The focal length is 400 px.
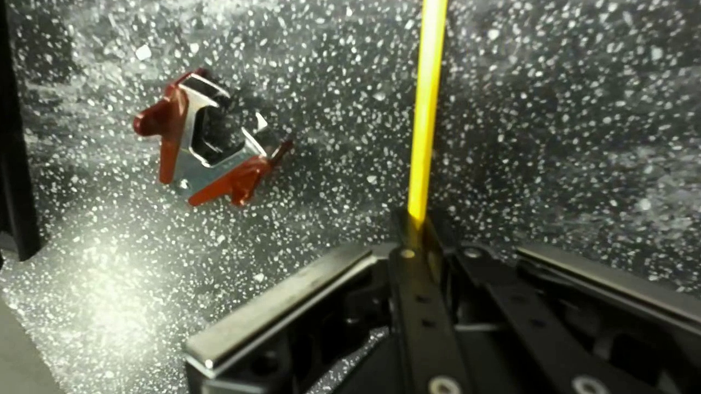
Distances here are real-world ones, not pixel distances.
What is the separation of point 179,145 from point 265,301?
3.85 inches

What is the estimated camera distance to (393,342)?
0.278ft

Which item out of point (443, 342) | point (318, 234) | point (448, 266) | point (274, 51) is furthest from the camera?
point (318, 234)

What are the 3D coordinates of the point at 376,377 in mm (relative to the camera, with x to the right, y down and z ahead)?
(5, 35, 79)

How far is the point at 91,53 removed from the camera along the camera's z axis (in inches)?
6.48

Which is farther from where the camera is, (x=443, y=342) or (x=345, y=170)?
(x=345, y=170)

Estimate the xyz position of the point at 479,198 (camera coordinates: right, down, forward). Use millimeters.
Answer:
(55, 0, 176)

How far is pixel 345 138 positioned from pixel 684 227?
149mm

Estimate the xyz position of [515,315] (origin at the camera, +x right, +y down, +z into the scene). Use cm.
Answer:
(3.6, 2.6, 8.9)

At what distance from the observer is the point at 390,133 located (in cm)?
16.6

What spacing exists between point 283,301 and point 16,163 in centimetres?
17.4

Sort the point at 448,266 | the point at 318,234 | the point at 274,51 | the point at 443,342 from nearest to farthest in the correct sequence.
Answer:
the point at 443,342 → the point at 448,266 → the point at 274,51 → the point at 318,234

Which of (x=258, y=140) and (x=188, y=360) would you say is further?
(x=258, y=140)

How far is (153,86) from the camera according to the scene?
16.8 cm

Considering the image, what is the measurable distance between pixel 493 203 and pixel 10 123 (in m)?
0.220

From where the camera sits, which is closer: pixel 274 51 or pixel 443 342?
pixel 443 342

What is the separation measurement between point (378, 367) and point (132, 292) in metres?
0.197

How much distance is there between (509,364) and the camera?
8.3 cm

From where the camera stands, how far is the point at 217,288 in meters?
0.220

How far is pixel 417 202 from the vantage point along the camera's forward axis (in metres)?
0.163

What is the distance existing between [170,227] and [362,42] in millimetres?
131

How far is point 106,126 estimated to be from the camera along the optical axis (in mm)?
179

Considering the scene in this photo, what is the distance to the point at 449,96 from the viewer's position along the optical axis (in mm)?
156
